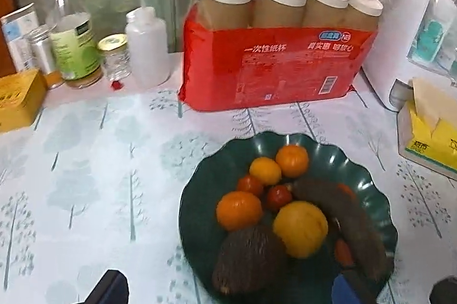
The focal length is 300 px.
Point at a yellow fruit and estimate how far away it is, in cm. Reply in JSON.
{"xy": [300, 225], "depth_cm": 26.9}
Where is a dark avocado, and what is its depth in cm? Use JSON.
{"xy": [251, 257], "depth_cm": 24.7}
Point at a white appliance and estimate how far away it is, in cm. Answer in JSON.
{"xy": [451, 34], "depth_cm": 36.9}
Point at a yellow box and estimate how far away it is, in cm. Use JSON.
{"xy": [5, 104], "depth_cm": 35.8}
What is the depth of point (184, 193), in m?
0.31
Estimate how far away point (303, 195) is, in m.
0.32
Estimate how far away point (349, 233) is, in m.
0.27
